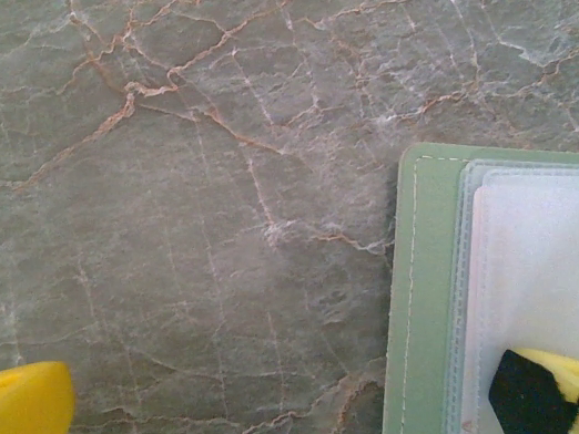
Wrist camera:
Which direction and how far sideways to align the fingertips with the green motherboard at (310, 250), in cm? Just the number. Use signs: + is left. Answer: Not in frame.
Find the card holder and give the pixel. Answer: (417, 310)
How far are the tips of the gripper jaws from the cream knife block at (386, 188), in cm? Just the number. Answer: Not in view.
